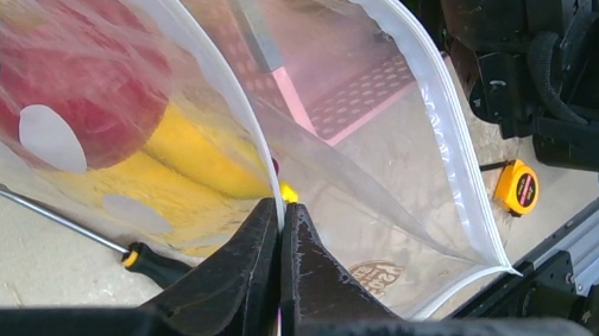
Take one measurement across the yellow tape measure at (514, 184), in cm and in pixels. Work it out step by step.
Actual span ≈ 6.6 cm
Opposite edges: (505, 161), (525, 214)
Span in the image = √((525 - 505)² + (214 - 161)²) = 57 px
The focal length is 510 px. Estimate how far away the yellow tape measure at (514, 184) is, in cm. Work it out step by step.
Depth = focal length × actual span / span in the image = 510 × 6.6 / 57 = 59.1 cm
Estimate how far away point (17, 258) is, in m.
0.32
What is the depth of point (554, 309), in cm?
58.6
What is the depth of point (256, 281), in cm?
8.7
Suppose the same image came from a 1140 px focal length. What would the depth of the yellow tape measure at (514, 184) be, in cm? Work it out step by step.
Depth = focal length × actual span / span in the image = 1140 × 6.6 / 57 = 132.0 cm
